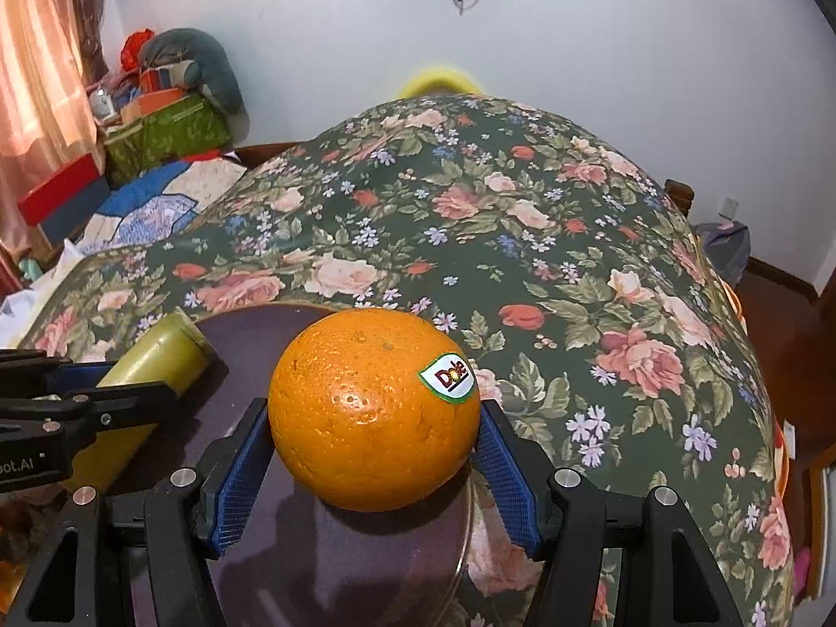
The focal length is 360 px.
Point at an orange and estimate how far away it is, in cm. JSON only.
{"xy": [374, 403], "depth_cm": 8.5}
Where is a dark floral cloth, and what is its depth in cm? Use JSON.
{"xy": [485, 218], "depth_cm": 29.2}
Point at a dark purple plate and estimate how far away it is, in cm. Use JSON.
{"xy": [328, 596], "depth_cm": 10.3}
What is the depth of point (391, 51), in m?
1.045
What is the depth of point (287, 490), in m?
0.134
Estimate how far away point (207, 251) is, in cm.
30.9
